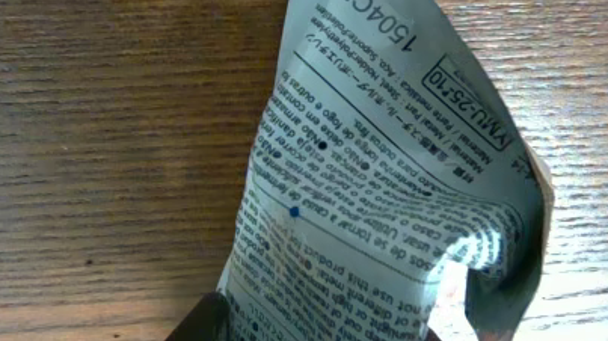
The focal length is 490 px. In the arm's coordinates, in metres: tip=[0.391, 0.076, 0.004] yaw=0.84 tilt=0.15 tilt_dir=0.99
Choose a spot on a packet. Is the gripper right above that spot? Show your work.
Packet: at (396, 187)
Going straight down, the gripper lands at: (294, 277)
Offset right in the image ≈ 0.014 m
Offset up in the image ≈ 0.033 m
Image right, in the arm's axes = (cos(yaw), sin(yaw)) = (cos(0.84), sin(0.84)) = (0.667, 0.745)
Image up, in the arm's axes = (-sin(yaw), cos(yaw)) = (-0.745, 0.667)
Move = offset right · image right + offset up · image up = 0.014 · (0.667, 0.745) + 0.033 · (-0.745, 0.667) = (-0.015, 0.032) m
Target = tip + move = (0.391, 0.076) + (-0.015, 0.032) = (0.376, 0.108) m
Length of the move = √((-0.015)² + 0.032²) = 0.035 m
Lined up (within 0.02 m)? 0.035 ≥ 0.02, so no
